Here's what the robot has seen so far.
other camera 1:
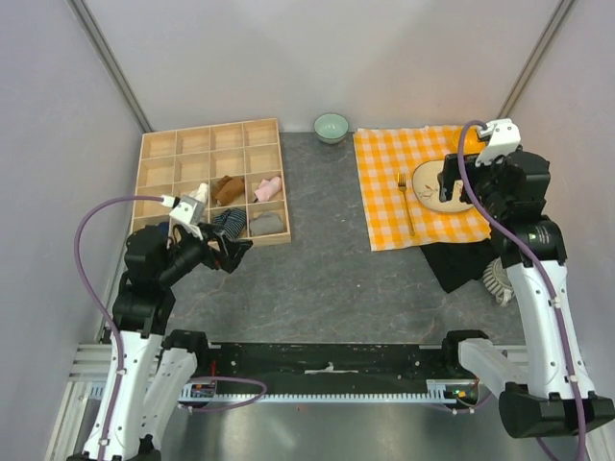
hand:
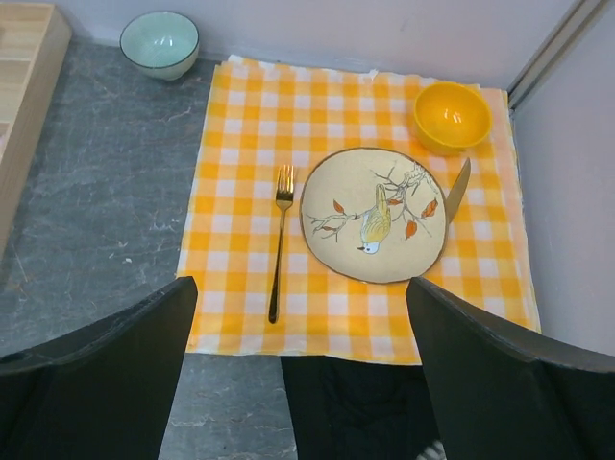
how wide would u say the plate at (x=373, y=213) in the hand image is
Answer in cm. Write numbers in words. nineteen centimetres
